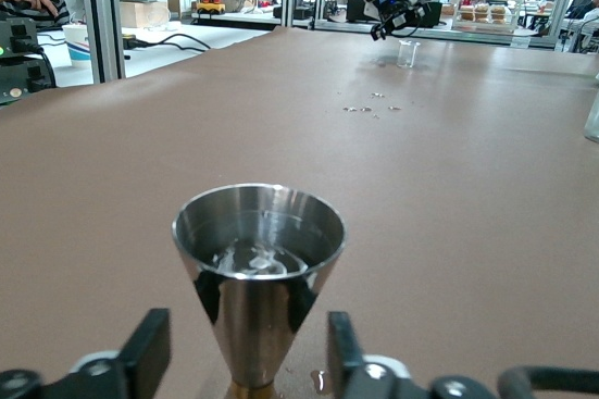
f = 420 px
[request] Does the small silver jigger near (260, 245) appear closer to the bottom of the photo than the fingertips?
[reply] No.
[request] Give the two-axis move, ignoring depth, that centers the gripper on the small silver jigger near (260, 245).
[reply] You'd go 6 millimeters to the right and 44 millimeters up.
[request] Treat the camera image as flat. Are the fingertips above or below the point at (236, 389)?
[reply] In the camera image, the fingertips are above the point at (236, 389).
